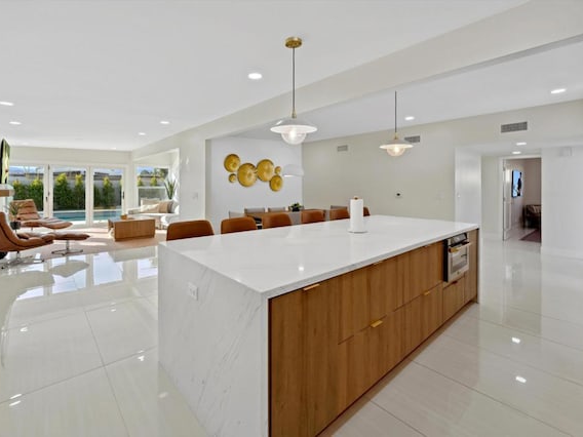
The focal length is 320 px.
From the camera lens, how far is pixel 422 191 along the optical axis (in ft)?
22.4

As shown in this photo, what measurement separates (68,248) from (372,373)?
626 cm

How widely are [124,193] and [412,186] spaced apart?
30.6 ft

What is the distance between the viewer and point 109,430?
1.62 meters

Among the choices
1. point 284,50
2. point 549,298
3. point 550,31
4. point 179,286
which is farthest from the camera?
point 549,298

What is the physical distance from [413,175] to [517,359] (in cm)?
501

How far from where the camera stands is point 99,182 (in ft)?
34.6

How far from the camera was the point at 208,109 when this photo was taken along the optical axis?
5.33m

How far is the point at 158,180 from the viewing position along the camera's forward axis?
1156cm

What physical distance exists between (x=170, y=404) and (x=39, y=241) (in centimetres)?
487

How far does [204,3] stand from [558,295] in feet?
15.6

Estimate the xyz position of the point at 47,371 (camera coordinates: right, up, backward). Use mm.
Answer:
(-1644, -1033, -2105)

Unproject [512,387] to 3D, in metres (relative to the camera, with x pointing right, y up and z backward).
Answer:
(1.39, -1.06, -2.07)

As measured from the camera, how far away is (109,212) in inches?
426

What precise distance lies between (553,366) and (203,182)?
20.1 feet

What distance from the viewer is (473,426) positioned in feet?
5.65

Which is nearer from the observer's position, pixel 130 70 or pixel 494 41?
pixel 494 41

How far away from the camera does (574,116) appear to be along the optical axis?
497 cm

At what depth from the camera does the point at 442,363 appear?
233 centimetres

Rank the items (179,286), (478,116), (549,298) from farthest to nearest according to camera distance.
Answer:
(478,116) → (549,298) → (179,286)

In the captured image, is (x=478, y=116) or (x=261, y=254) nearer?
(x=261, y=254)

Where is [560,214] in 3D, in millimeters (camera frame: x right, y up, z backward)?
(5090, 69, -6277)

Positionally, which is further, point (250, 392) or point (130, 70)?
point (130, 70)
